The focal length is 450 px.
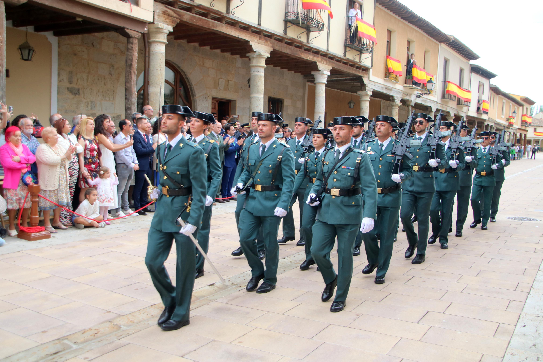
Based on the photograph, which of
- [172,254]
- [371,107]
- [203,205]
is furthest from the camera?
[371,107]

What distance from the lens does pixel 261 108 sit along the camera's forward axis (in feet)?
44.6

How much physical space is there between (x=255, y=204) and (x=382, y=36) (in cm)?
1882

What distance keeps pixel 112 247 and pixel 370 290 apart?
3.43 metres

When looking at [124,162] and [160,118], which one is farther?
[124,162]

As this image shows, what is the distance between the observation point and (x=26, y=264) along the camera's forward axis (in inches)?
202

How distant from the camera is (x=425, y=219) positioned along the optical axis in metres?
5.96

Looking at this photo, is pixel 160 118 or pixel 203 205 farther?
pixel 160 118

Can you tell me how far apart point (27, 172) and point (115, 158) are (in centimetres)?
162

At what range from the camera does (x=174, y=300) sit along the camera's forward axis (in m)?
3.78

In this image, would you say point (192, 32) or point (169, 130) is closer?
point (169, 130)

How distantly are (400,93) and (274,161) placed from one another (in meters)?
19.7

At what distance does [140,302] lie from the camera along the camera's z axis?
4207 millimetres

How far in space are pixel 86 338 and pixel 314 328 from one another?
1797 mm

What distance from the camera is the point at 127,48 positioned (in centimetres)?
909

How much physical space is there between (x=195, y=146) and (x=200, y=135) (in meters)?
1.32

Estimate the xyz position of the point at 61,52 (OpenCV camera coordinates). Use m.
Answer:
(-4.86, -2.96, 10.41)

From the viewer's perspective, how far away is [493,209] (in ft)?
31.4

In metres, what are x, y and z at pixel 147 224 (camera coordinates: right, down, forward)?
(-2.08, 0.73, 7.57)

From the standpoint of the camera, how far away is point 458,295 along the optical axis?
15.2ft

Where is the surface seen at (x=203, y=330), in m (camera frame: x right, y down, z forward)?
(-0.55, 1.21, 3.63)

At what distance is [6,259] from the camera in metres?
5.28

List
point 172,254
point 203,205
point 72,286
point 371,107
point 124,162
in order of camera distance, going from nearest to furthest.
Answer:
point 203,205 → point 72,286 → point 172,254 → point 124,162 → point 371,107
